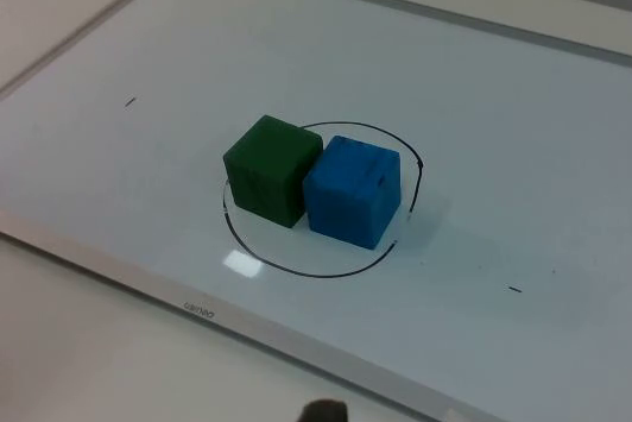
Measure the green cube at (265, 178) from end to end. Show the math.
Physical size: about 6.6 cm
Edges: (253, 212), (286, 123)
Size in pixels = sqrt((286 - 253)^2 + (212 - 123)^2) = 95 px
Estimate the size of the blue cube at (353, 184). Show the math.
Physical size: about 6.5 cm
Edges: (337, 237), (366, 144)
Size in pixels = sqrt((366 - 337)^2 + (237 - 144)^2) = 97 px
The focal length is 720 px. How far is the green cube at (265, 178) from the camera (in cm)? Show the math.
Distance = focal length * physical size / size in pixels = 720 * 6.6 / 95 = 50.0 cm
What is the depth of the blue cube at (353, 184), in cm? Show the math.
Distance = focal length * physical size / size in pixels = 720 * 6.5 / 97 = 48.2 cm
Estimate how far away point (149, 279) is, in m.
0.483
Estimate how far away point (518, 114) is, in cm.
58.3
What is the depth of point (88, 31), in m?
0.677
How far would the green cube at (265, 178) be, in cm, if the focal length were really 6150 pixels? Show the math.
Distance = focal length * physical size / size in pixels = 6150 * 6.6 / 95 = 427.3 cm
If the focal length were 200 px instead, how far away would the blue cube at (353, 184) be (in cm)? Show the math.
Distance = focal length * physical size / size in pixels = 200 * 6.5 / 97 = 13.4 cm
